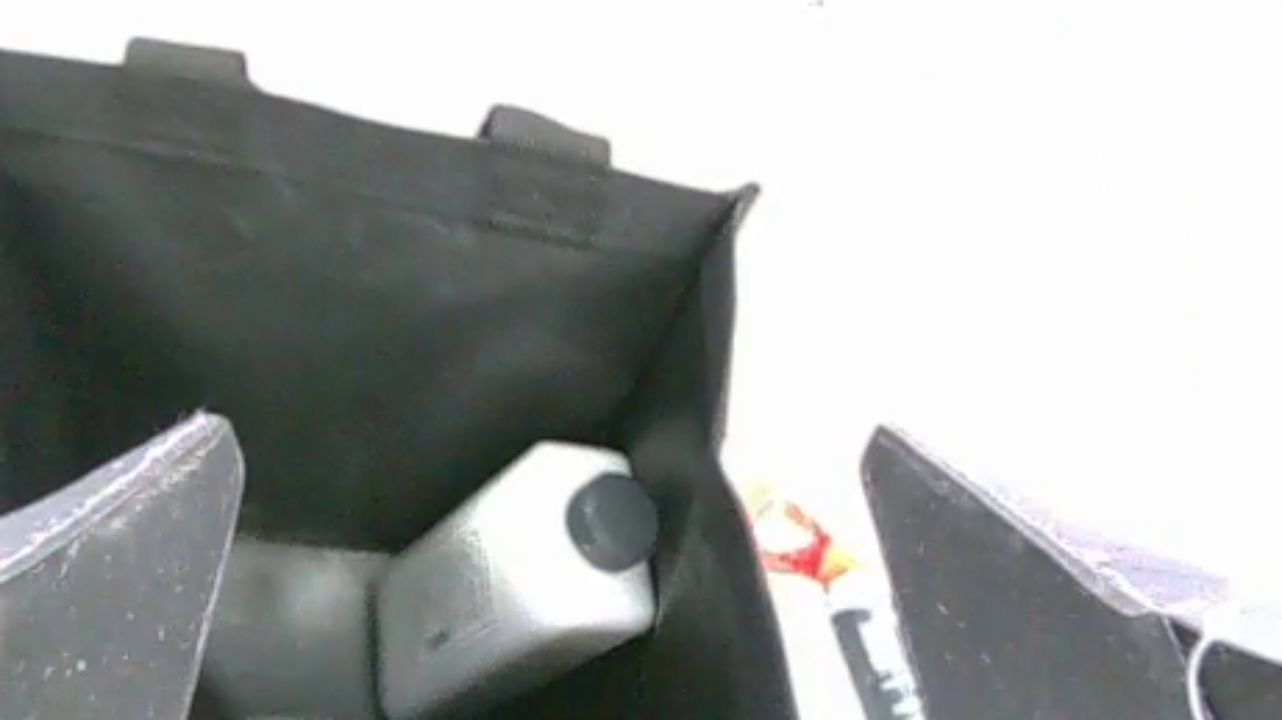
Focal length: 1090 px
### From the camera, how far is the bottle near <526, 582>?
43.2 cm.

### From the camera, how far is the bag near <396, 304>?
41.0 cm.

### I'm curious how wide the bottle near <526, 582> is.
8.1 cm or so.

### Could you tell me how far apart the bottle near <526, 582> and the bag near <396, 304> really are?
It comes to 12.3 cm.

